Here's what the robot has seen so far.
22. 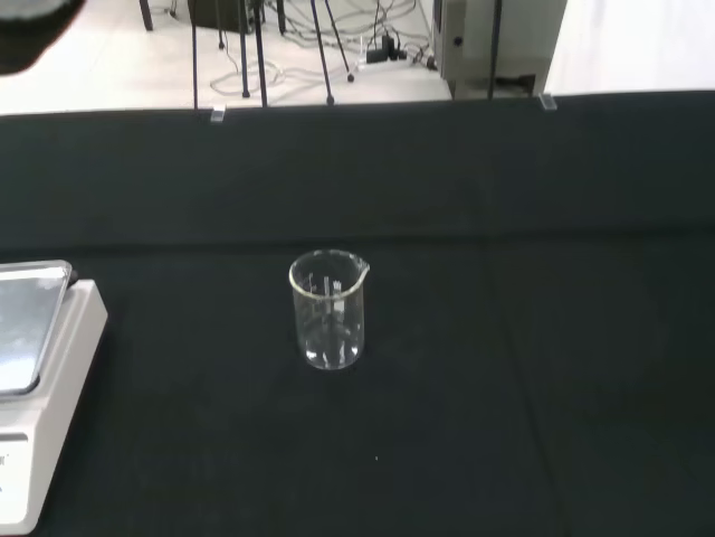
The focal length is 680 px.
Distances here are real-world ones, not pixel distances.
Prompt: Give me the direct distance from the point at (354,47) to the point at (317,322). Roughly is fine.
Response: approx. 2589 millimetres

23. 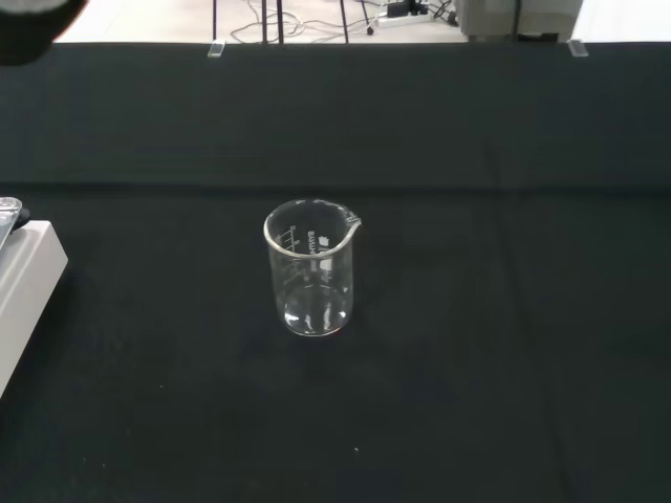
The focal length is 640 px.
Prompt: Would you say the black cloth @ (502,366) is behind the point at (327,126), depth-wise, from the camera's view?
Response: no

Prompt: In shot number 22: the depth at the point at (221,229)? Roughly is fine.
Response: approx. 813 millimetres

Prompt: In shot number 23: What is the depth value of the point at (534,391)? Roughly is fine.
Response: approx. 483 millimetres

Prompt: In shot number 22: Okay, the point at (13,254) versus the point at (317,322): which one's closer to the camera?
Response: the point at (317,322)

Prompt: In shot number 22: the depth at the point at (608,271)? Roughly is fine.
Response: approx. 748 millimetres

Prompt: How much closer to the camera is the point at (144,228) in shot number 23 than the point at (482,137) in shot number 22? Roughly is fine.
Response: 341 millimetres

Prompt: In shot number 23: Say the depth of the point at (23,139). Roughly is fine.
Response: approx. 735 millimetres

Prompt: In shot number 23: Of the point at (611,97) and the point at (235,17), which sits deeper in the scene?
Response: the point at (235,17)

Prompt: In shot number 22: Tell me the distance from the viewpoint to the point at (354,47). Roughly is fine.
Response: approx. 2991 millimetres

